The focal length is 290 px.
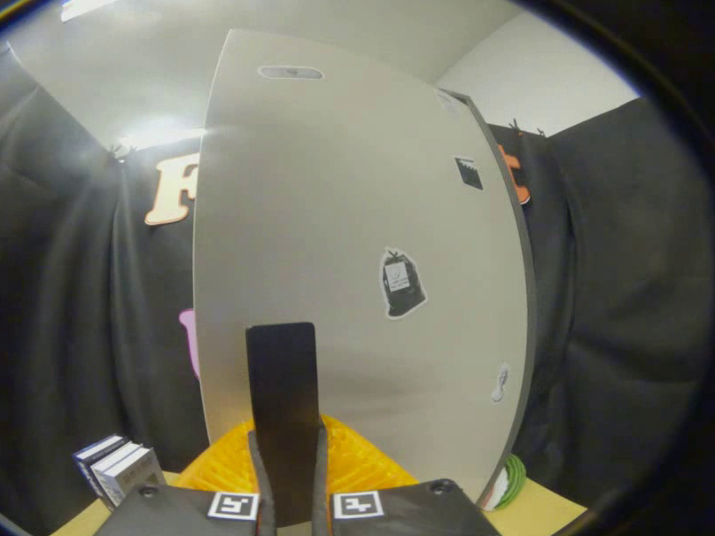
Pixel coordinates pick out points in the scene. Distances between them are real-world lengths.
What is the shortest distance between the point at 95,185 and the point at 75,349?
0.613 meters

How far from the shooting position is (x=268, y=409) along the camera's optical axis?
10.0cm

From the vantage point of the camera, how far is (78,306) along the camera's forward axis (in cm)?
50.5

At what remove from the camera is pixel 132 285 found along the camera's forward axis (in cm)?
68.7

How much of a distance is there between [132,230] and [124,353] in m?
0.461

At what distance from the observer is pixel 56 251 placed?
0.436m

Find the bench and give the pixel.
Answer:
[540, 513]

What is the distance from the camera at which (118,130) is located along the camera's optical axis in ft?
2.657

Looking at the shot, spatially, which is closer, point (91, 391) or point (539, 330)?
point (91, 391)

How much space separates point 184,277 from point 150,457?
579mm

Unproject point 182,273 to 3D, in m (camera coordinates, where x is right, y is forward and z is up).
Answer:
(-0.506, 0.740, -0.007)

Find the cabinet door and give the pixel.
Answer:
(345, 234)

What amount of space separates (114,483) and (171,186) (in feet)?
3.220

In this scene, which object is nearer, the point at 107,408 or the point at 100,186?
the point at 107,408

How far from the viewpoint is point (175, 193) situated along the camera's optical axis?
0.797 metres

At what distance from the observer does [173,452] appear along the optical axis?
0.582 meters

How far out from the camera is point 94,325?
0.555m

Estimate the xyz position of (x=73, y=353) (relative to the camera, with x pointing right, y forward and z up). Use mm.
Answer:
(-720, 445, -234)
